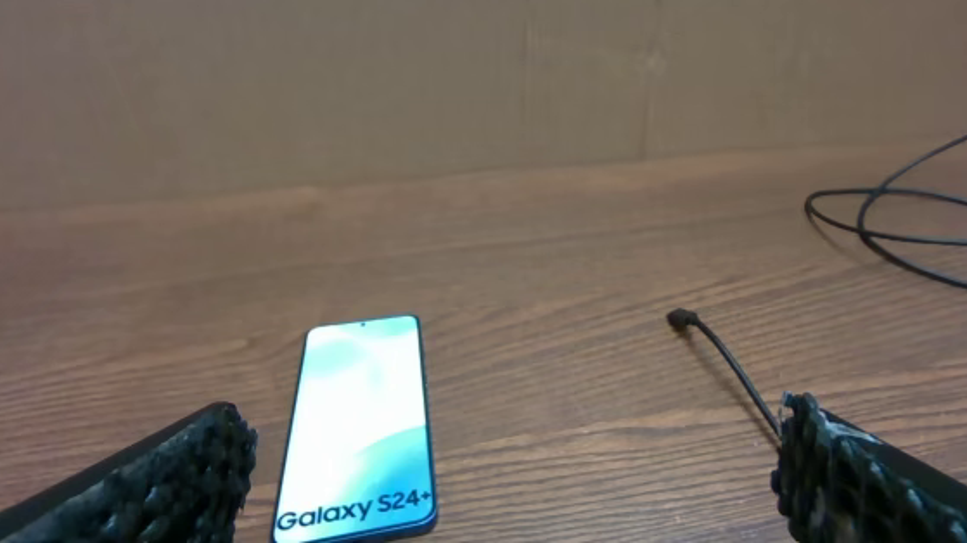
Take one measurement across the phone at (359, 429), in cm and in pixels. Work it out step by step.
Physical size ≈ 7.4 cm
Endpoints: (288, 436), (428, 423)
Size in the image = √((428 - 288)² + (436 - 423)²) = 141 px
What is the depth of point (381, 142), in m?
0.601
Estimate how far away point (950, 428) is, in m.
0.316
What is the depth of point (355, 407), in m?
0.317
